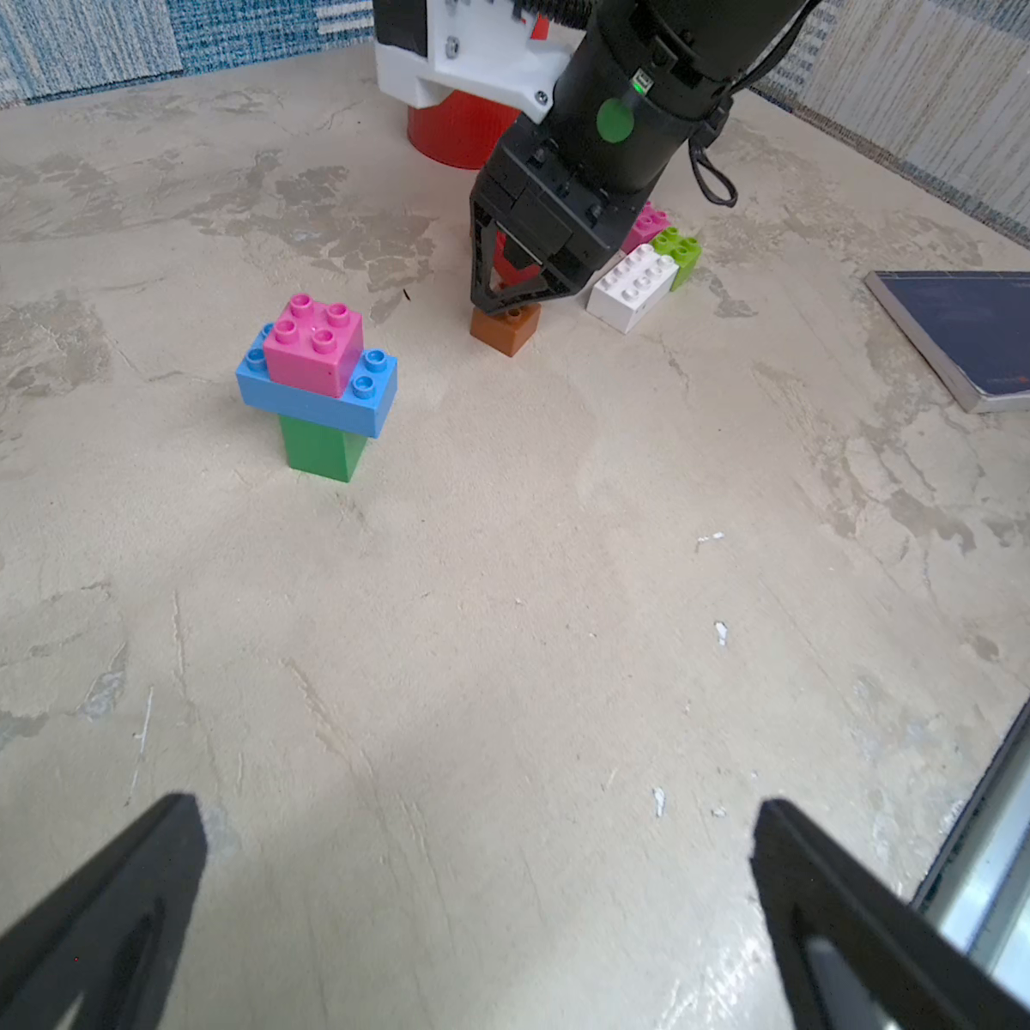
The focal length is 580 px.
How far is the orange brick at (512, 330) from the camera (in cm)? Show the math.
Actual size ≈ 3.8 cm
Edges: (472, 335), (535, 328)
Size in pixels = sqrt((535 - 472)^2 + (335 - 328)^2) = 63 px
Distance = focal length * actual size / size in pixels = 580 * 3.8 / 63 = 35.0 cm
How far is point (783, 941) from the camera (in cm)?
8.9
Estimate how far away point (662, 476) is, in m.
0.311
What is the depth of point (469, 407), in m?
0.321
